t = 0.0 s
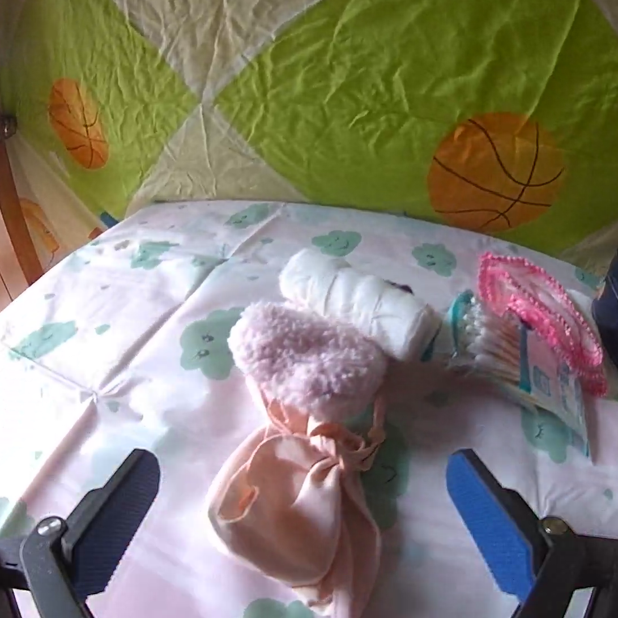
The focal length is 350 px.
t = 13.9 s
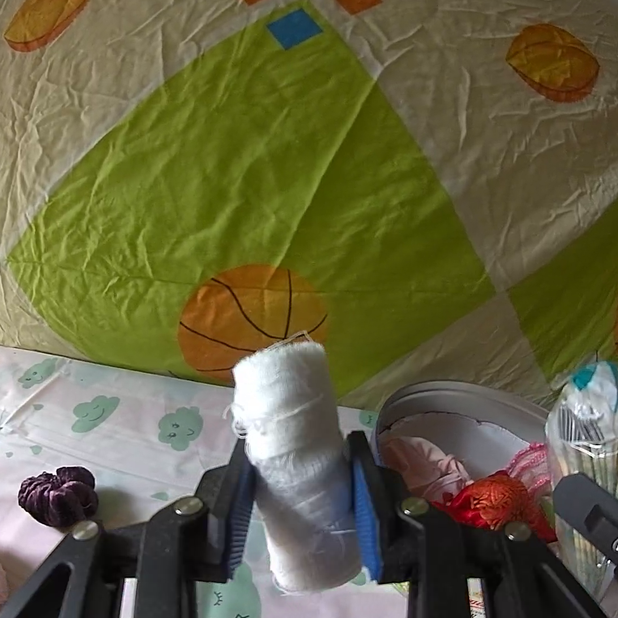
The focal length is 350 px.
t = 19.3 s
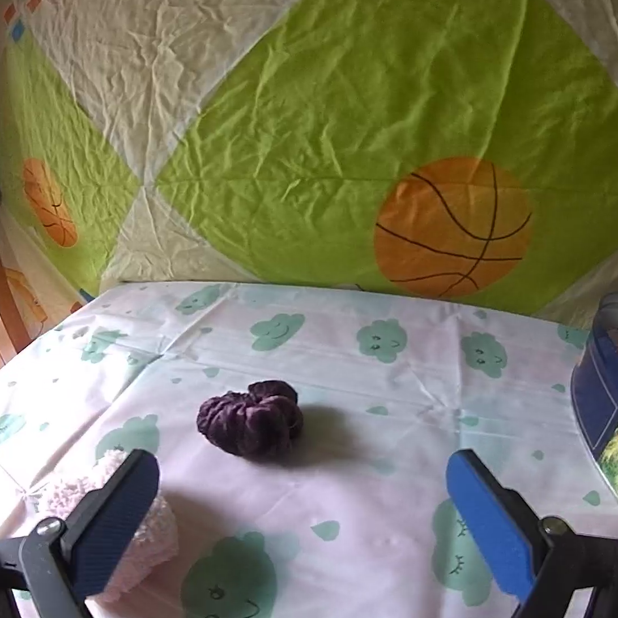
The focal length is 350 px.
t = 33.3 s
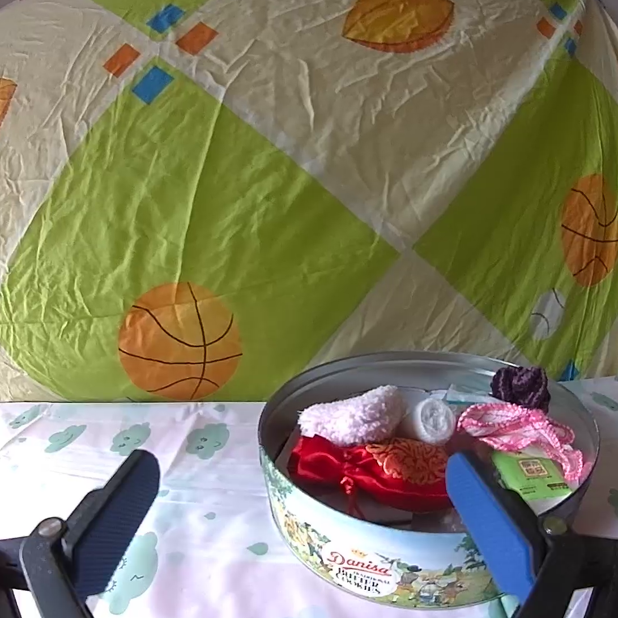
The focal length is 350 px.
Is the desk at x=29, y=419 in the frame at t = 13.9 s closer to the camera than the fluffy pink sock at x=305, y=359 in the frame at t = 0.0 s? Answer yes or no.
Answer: No.
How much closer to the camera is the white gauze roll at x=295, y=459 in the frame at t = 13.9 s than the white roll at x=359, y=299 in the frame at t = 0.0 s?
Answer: 66 millimetres.
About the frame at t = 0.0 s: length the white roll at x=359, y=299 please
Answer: 87 millimetres.
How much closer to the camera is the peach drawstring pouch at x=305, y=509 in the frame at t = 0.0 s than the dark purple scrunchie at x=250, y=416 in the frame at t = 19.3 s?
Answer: 63 millimetres.
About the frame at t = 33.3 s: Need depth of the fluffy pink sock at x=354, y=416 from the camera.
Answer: 213 millimetres.
